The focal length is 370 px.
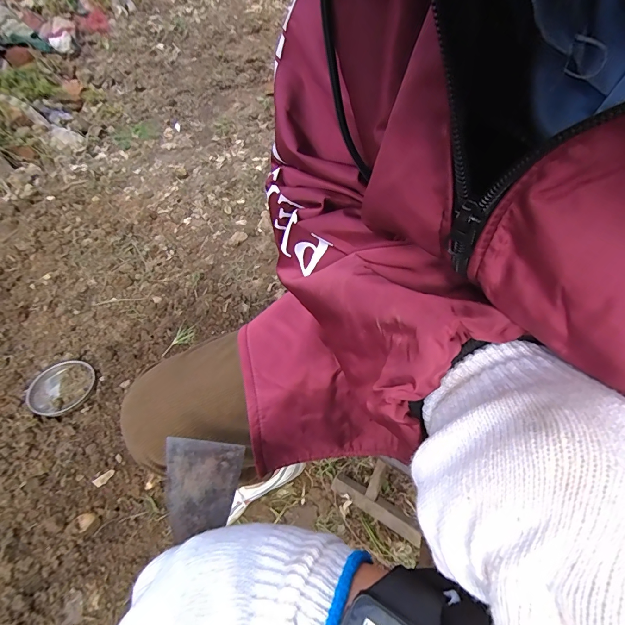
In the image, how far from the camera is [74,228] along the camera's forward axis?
122.1 centimetres

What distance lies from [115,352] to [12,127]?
48.39 inches

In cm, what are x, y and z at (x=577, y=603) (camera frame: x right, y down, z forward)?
(6.8, 7.5, 9.5)

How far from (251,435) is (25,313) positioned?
1.023m

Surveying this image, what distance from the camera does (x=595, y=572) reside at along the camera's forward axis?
93 millimetres

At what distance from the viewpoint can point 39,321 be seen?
39.56 inches

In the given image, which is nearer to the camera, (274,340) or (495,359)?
(495,359)

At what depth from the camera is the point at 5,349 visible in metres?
0.949

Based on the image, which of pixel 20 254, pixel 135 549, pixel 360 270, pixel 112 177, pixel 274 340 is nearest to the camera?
pixel 360 270

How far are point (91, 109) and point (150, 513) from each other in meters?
1.851

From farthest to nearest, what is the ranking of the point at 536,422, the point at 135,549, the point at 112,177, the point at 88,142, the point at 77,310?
the point at 88,142, the point at 112,177, the point at 77,310, the point at 135,549, the point at 536,422

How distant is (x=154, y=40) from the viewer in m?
2.154

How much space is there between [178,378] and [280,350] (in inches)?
3.78

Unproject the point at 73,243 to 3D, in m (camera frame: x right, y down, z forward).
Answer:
(-0.742, -0.215, 1.145)

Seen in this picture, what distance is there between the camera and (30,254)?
1.146 metres

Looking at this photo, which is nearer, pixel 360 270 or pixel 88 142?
pixel 360 270

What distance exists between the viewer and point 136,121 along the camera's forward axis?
1681 millimetres

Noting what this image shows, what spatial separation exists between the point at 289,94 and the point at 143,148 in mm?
1498

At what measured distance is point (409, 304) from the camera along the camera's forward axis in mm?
169

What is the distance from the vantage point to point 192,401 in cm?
32.5

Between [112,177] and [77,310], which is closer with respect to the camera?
[77,310]

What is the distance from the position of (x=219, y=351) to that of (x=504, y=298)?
27.5 cm

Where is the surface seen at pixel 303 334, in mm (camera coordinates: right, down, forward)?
(-9, 23, 370)
